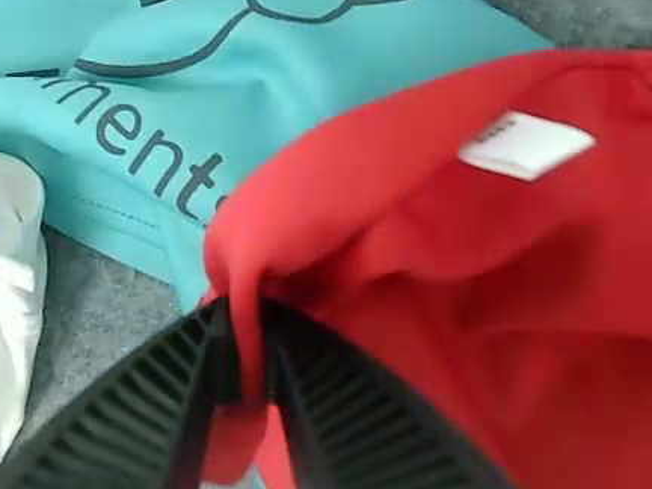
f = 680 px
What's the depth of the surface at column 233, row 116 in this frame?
Approx. 163 mm.

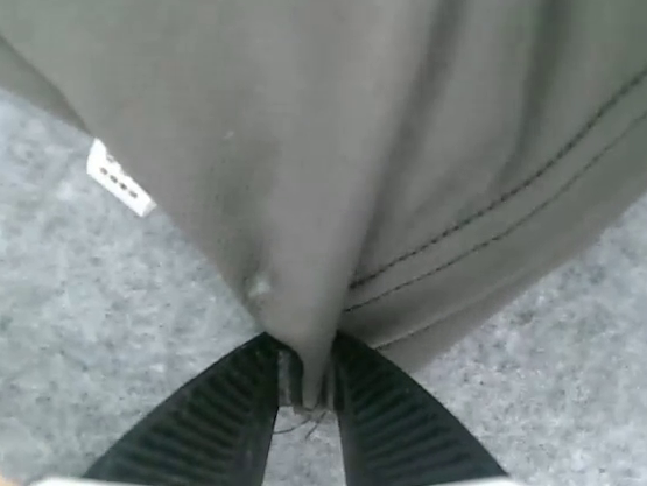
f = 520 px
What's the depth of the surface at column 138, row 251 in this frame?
Approx. 110 mm.

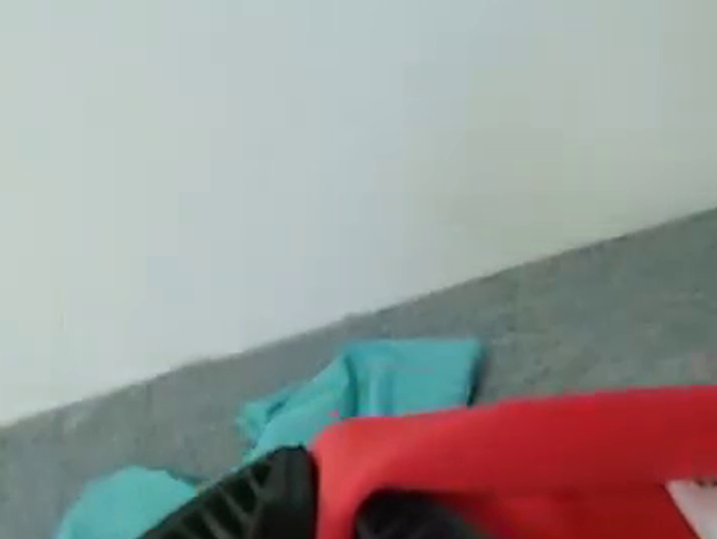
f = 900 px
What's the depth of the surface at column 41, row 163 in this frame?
Approx. 467 mm.

